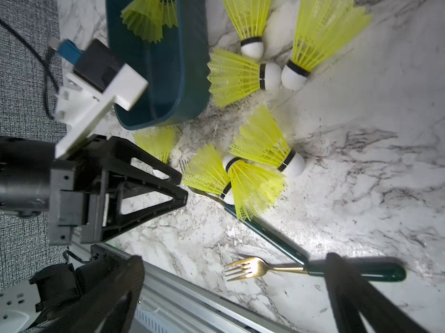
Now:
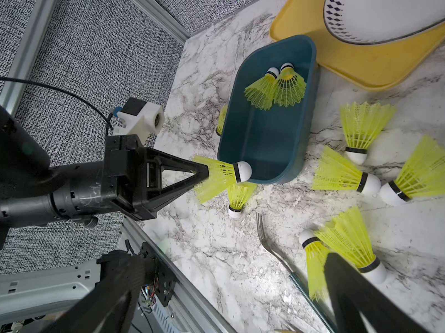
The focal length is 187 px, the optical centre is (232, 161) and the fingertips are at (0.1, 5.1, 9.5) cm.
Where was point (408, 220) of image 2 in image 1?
[314, 99]
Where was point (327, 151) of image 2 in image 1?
[218, 51]
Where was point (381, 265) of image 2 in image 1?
[298, 156]
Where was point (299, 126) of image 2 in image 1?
[180, 35]
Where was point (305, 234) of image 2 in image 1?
[226, 159]
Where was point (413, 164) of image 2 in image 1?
[305, 27]
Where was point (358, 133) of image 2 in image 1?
[243, 15]
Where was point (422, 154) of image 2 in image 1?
[310, 11]
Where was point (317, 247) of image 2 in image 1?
[237, 166]
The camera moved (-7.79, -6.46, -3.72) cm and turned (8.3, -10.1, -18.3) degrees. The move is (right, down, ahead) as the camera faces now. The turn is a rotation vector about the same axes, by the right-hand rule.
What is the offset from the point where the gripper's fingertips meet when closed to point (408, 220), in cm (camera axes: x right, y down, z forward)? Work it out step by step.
Same point in image 1: (314, 99)
Lens distortion: small, but non-square pixels can throw off triangulation
Depth by eye ≈ 22.5 cm
Right of the camera ≈ 21.2 cm
Down from the camera ≈ 6.6 cm
From the fingertips = (right, down, depth) − fingertips = (21.2, 6.6, 22.5) − (0.1, 5.1, 9.5) = (21.1, 1.5, 13.0) cm
Between the fingers? no
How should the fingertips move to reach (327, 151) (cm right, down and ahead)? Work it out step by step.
Same point in image 1: (218, 51)
Lens distortion: small, but non-square pixels can throw off triangulation
Depth by eye ≈ 26.3 cm
Right of the camera = (x − centre x) × depth / focal length = (327 − 232) × 26.3 / 187 = 13.4 cm
Down from the camera = (y − centre y) × depth / focal length = (151 − 161) × 26.3 / 187 = -1.4 cm
From the fingertips = (right, down, depth) − fingertips = (13.4, -1.4, 26.3) − (0.1, 5.1, 9.5) = (13.3, -6.5, 16.8) cm
Between the fingers? no
